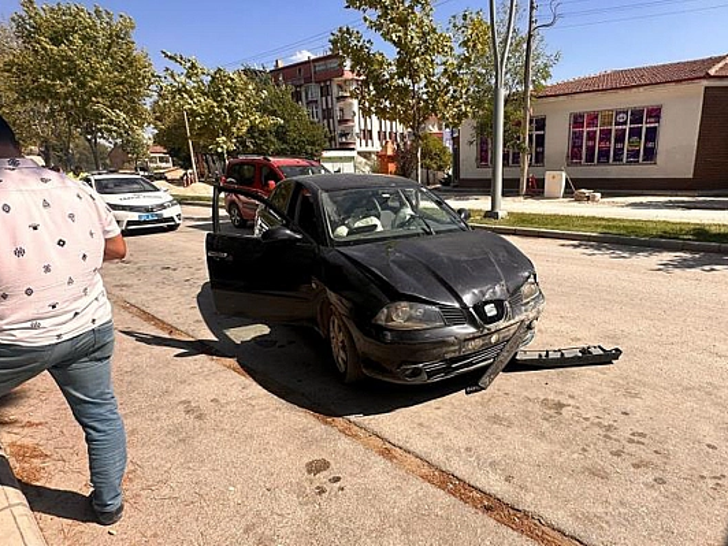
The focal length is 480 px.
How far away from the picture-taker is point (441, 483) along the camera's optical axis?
2.55 m

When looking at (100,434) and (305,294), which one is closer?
(100,434)

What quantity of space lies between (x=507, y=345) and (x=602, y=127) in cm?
2118

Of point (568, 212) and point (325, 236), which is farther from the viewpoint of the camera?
point (568, 212)

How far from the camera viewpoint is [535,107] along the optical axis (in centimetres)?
2289

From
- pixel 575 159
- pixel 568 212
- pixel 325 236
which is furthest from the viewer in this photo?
pixel 575 159

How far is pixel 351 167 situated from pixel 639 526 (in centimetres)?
3534

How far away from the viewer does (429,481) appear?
259 cm

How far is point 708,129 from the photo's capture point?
17868 millimetres

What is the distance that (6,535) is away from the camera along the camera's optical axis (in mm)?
2224

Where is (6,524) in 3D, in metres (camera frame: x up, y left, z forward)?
(-1.13, 1.60, 2.29)

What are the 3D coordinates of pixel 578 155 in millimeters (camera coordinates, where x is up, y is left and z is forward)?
(5579, -10158, 21822)

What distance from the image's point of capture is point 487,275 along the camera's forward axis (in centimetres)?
333

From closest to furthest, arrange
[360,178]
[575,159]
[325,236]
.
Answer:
[325,236] < [360,178] < [575,159]

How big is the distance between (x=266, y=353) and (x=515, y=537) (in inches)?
116

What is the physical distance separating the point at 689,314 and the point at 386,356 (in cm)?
375

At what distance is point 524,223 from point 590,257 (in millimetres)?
3710

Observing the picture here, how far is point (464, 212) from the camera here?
487 cm

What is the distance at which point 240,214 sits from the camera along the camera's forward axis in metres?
12.2

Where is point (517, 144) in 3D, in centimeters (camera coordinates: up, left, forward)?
(550, -659, 1988)

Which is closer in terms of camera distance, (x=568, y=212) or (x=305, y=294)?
(x=305, y=294)

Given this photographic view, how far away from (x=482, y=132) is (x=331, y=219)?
20.5m

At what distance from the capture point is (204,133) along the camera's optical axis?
78.8 ft
